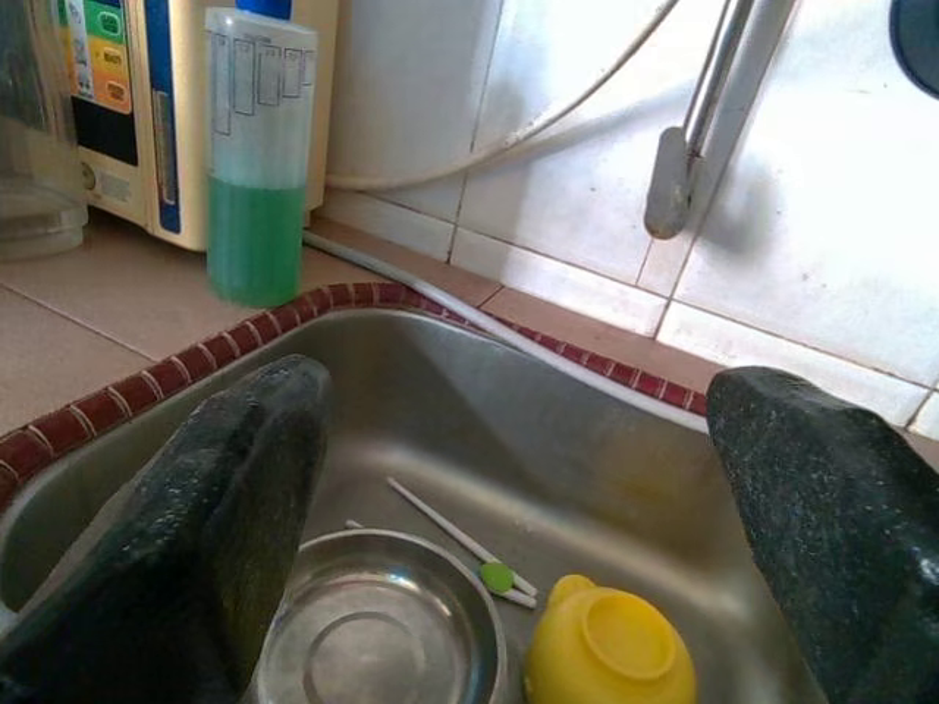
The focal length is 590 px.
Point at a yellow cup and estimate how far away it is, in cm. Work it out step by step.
Pixel: (608, 654)
Edges: (531, 639), (682, 639)
Size in the image = 682 - 531 = 151 px
True size ≈ 9.2 cm
Distance = focal length · true size / size in the image = 590 · 9.2 / 151 = 35.9 cm
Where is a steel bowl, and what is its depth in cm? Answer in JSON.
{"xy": [376, 624], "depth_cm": 39.2}
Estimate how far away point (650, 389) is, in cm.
41.8
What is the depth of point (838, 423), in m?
0.073
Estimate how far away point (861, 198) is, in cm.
39.3
